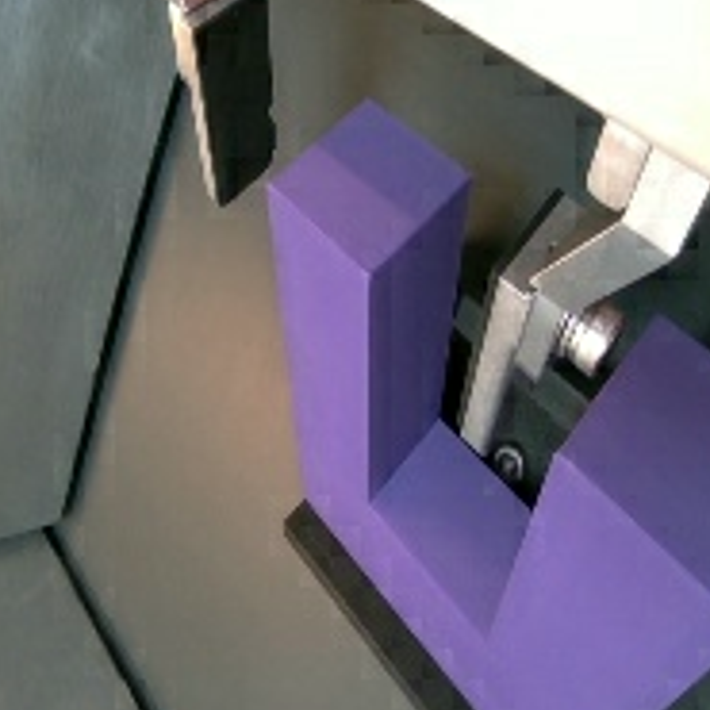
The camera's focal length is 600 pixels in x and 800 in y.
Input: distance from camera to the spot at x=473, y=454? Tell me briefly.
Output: The spot at x=473, y=454 sits 16.7 cm from the camera.
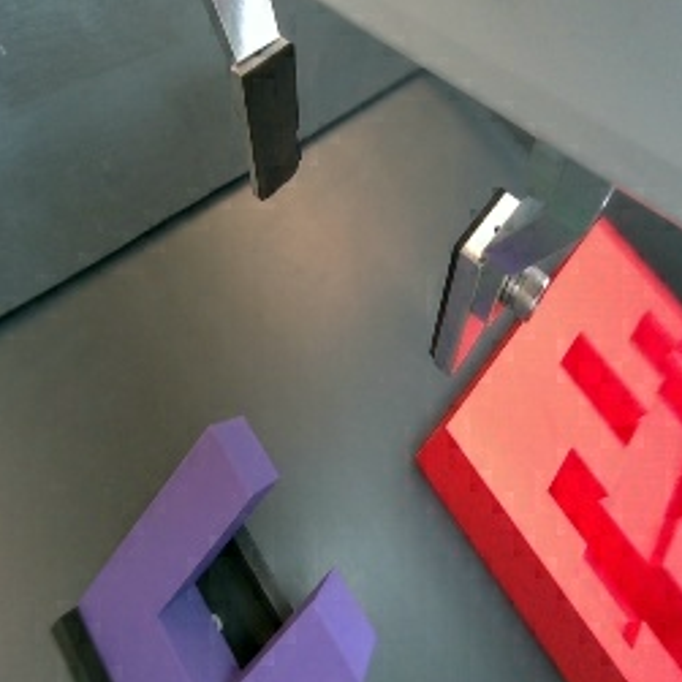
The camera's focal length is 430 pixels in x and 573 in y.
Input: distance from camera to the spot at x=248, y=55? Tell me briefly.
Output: The spot at x=248, y=55 sits 13.5 cm from the camera.
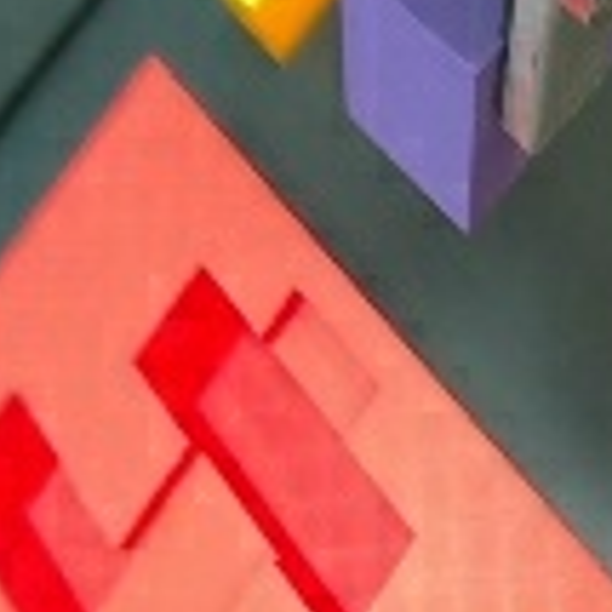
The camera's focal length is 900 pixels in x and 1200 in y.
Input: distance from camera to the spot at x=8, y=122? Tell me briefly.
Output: The spot at x=8, y=122 sits 43.2 cm from the camera.
